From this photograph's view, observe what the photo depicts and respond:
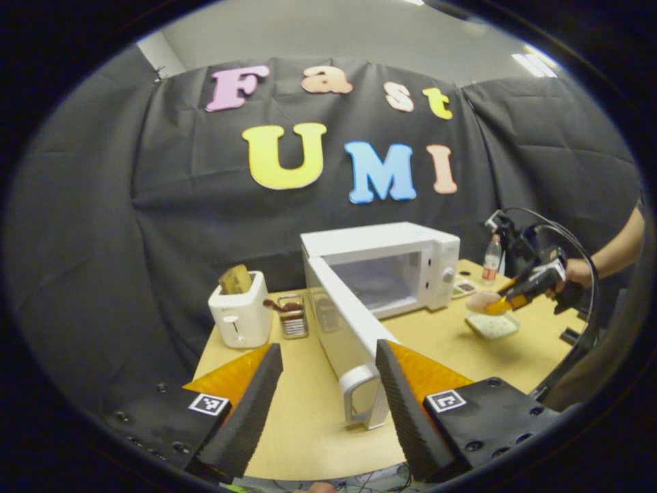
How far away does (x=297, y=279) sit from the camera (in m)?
0.92

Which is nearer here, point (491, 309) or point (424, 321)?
point (491, 309)

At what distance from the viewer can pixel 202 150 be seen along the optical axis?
2.238 feet

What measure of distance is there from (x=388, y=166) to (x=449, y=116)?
2.266 ft

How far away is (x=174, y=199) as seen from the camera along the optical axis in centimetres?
68.2

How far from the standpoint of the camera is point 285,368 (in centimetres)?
45.3

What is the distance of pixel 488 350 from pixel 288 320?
57.3cm

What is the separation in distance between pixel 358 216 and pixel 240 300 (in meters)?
0.65

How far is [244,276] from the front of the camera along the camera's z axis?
584mm

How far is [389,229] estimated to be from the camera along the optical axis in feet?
2.51

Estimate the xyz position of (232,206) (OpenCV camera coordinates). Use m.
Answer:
(-0.370, -0.176, 0.772)

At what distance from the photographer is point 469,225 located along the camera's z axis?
111.1cm

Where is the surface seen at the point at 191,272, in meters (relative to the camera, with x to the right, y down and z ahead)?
(-0.565, 0.121, 0.773)

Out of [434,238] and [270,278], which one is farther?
[270,278]

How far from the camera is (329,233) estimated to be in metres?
0.75

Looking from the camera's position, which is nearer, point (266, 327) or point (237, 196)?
point (266, 327)

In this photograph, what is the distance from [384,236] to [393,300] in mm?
247

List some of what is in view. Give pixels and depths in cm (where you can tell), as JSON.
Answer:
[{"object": "bun", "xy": [482, 302]}, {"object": "white toaster", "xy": [239, 315], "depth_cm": 49.0}, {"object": "small container", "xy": [293, 318], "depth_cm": 57.2}, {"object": "white microwave", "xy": [382, 263], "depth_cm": 77.1}, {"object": "door handle", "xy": [363, 400]}]
